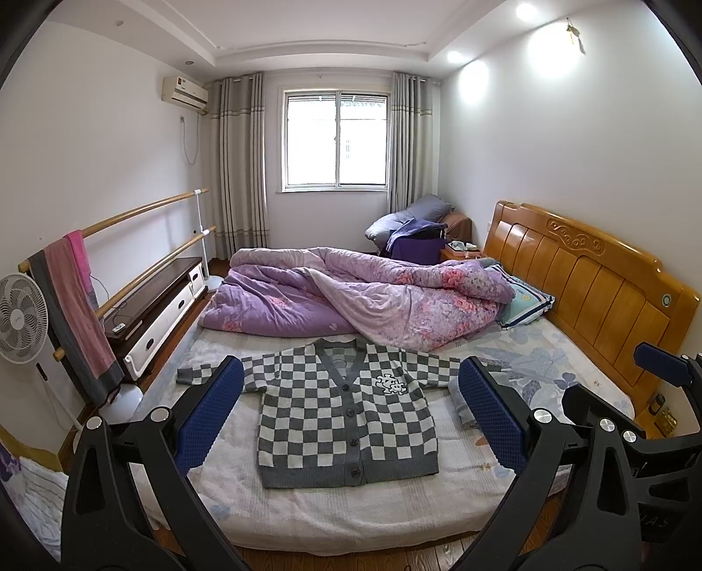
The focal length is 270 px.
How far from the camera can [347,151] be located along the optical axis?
10.717ft

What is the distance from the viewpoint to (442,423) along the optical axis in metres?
0.773

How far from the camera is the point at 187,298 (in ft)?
7.076

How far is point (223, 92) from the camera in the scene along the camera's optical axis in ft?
8.288

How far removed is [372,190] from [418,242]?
123.8 centimetres

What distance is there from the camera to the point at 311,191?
3337 mm

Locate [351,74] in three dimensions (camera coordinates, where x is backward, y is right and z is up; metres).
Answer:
(-2.725, 0.016, 2.718)

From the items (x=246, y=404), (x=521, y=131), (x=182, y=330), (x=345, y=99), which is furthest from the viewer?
(x=345, y=99)

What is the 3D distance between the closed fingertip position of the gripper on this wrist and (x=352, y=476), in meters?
0.676

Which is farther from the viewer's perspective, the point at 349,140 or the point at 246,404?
the point at 349,140

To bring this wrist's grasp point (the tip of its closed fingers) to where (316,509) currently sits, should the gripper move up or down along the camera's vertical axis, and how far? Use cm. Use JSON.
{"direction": "down", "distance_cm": 54.5}

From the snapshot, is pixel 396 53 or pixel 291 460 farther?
pixel 396 53

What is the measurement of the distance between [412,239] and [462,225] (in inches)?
23.50

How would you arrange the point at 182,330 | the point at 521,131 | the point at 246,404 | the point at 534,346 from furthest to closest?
the point at 182,330, the point at 521,131, the point at 534,346, the point at 246,404

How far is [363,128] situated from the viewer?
10.329 ft

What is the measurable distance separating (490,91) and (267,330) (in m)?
2.677

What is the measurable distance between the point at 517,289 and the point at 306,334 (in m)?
1.281

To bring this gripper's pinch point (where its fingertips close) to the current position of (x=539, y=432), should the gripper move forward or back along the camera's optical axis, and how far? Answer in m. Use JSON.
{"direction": "back", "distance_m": 0.076}

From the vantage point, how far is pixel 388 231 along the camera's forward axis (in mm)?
2816

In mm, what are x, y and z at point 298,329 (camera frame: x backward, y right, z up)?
(-1213, -240, -211)

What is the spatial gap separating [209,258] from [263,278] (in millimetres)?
2237

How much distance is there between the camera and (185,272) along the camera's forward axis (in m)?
2.174

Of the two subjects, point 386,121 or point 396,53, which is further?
point 386,121

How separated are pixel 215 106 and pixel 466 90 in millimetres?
3070

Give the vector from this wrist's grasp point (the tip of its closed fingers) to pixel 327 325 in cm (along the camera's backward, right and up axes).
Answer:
(-110.5, -10.6, -15.7)

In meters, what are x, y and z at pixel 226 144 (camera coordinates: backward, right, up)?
(-2.831, -1.577, 1.767)

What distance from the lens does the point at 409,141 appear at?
3.058 m
